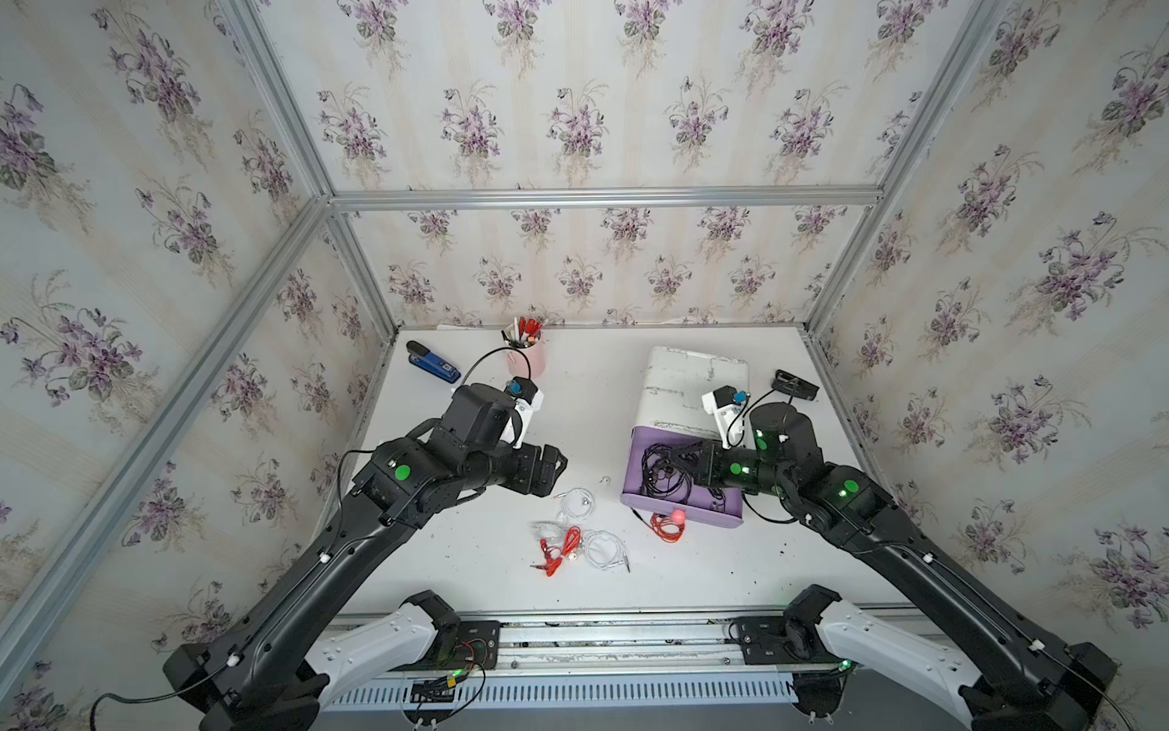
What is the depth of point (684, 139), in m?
0.908
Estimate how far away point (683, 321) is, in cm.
127.1
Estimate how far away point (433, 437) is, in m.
0.491
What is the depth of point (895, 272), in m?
0.975
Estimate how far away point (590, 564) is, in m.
0.831
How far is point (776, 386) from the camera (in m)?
1.092
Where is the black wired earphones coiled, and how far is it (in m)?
(717, 493), 0.767 m
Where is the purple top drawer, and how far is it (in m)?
(652, 480), 0.770 m
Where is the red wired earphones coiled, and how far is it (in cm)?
(670, 528), 88.1 cm
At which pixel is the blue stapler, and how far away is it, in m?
(421, 357), 1.115 m
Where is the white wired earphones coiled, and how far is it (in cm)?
(603, 549), 85.2 cm
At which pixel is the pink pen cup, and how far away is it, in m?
(536, 353), 1.051 m
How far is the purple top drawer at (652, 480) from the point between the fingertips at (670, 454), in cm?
7.9
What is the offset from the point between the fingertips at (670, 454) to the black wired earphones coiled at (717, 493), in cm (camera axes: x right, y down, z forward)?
9.0, 7.7, 5.0
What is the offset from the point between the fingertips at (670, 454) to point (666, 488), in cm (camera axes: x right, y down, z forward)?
-0.7, 5.5, -0.1
